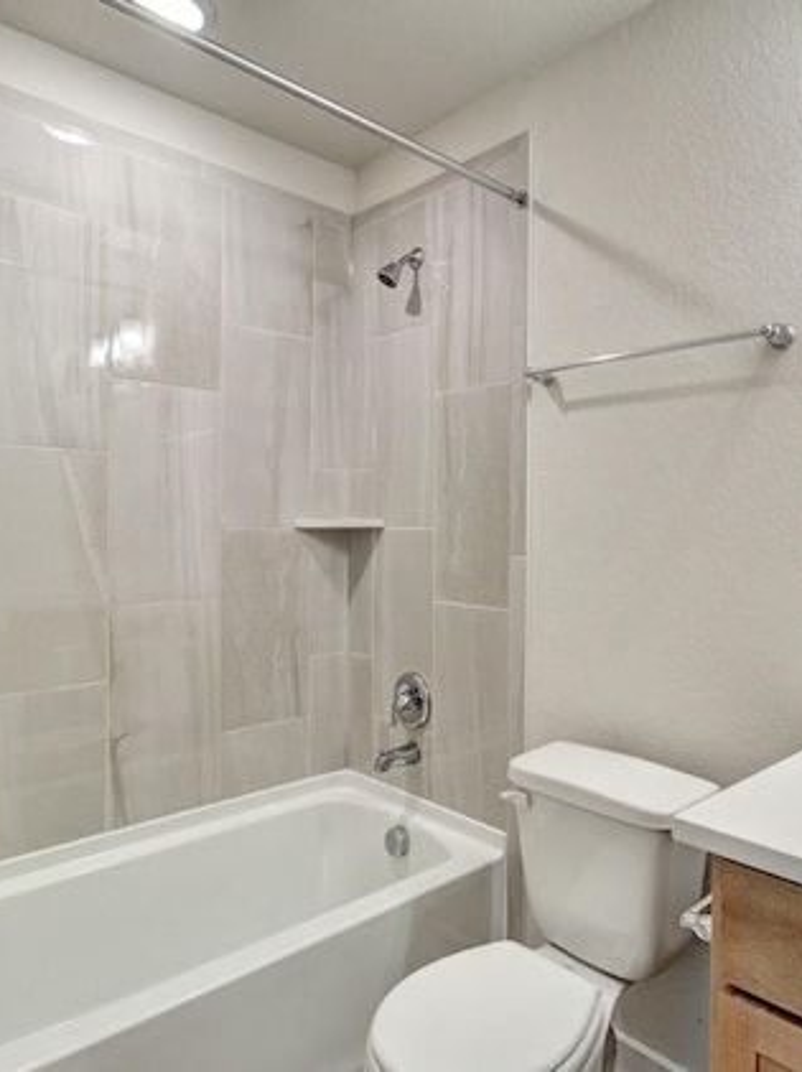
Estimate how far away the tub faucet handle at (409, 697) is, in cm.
218.2
